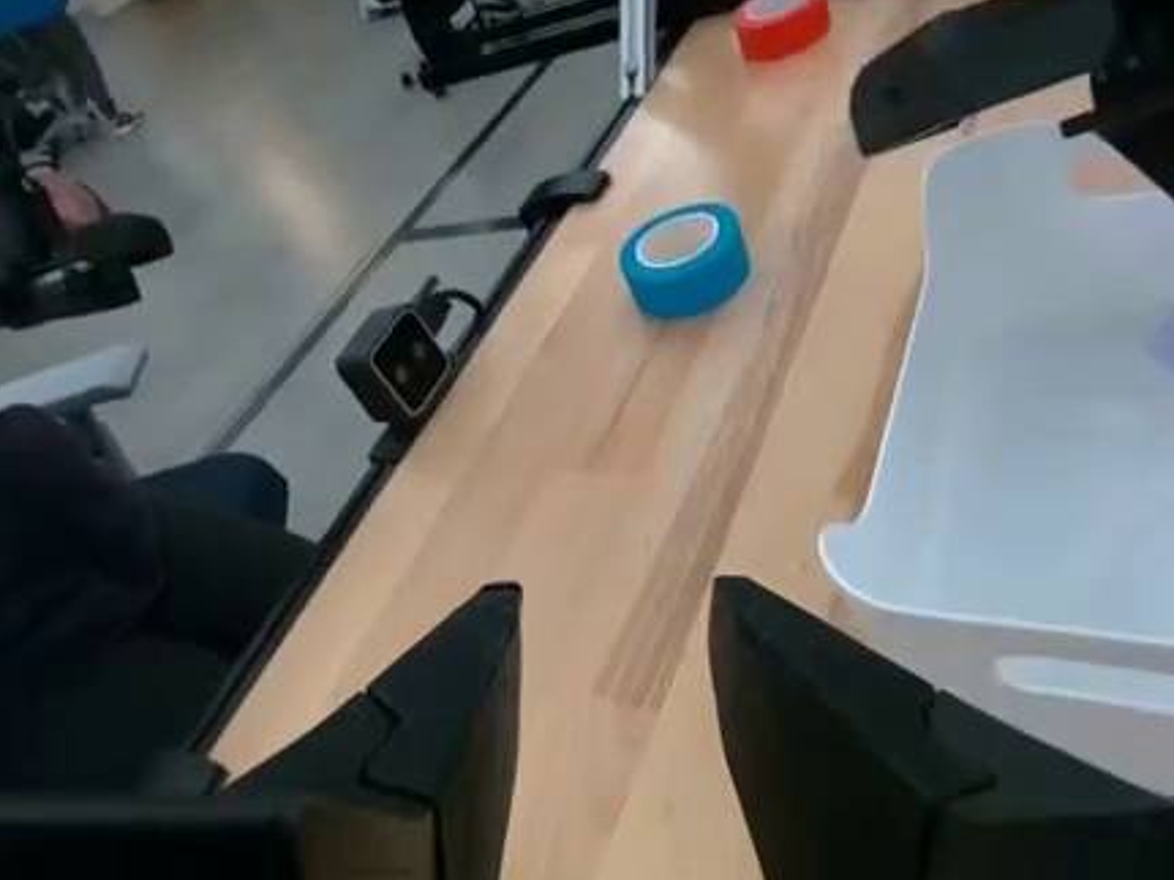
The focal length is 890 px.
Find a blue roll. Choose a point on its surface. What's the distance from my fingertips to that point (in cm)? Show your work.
Where the fingertips would meet: pixel (612, 618), depth ≈ 10.9 cm
Blue roll: pixel (682, 254), depth ≈ 43.6 cm
Forward = object depth − fingertip depth = 43.6 − 10.9 = 32.7 cm
Right of the fingertips ≈ 6.6 cm
Down from the fingertips ≈ -12.3 cm
Total distance = √(forward² + right² + down²) = √(32.7² + 6.6² + (-12.3)²) = 35.6 cm
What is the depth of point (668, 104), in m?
0.622
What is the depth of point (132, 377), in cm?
113.0
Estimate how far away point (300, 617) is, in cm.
41.2
